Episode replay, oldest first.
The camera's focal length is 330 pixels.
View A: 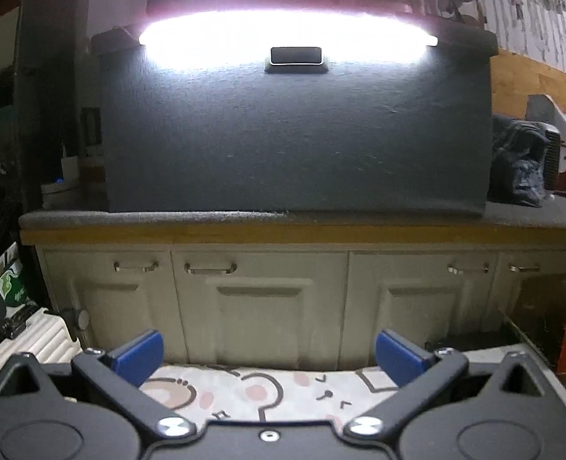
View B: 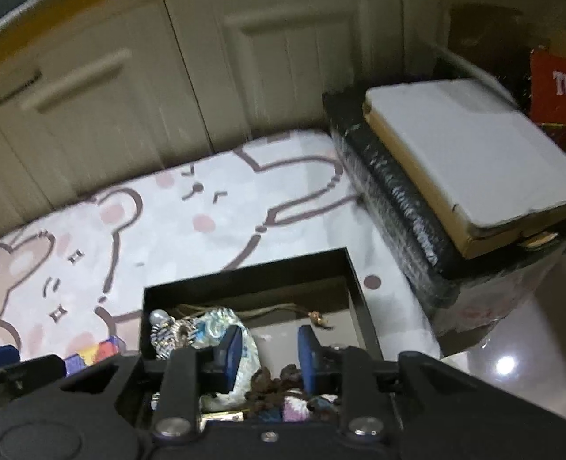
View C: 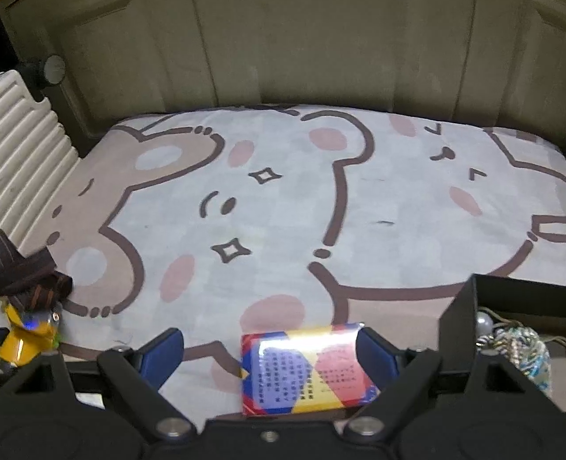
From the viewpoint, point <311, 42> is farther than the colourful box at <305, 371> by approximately 17.1 centimeters.
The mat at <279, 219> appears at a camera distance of 31.5 centimeters.
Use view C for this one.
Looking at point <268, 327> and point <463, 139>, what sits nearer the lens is point <268, 327>.
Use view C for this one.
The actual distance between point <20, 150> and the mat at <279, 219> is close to 37.2 centimeters.
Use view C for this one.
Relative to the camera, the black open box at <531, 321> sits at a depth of 20.8 centimeters.
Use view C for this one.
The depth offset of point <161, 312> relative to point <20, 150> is -7.2 centimeters.
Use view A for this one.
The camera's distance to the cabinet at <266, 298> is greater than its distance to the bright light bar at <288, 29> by 19.1 centimeters.
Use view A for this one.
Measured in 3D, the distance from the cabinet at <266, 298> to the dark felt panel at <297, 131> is 33.7 centimeters.
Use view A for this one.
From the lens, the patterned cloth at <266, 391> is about 62.6 centimeters away.
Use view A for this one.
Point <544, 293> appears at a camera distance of 62.3 centimeters.
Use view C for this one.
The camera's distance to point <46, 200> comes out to 40.0 centimeters.
